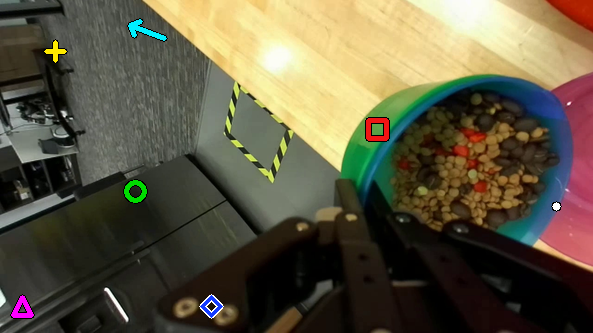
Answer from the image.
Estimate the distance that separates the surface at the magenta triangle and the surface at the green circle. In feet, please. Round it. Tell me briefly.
About 3 ft, straight-line.
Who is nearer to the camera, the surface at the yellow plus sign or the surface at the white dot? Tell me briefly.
The surface at the white dot is the nearer one.
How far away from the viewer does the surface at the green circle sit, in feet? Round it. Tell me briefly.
Somewhere near 7 ft.
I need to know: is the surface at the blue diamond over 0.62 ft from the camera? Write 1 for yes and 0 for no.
0
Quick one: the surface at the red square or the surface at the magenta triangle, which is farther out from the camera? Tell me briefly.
The surface at the magenta triangle is more distant.
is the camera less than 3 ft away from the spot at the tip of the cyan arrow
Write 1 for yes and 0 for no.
0
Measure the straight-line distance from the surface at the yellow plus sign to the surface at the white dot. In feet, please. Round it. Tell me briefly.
They're about 15 ft apart.
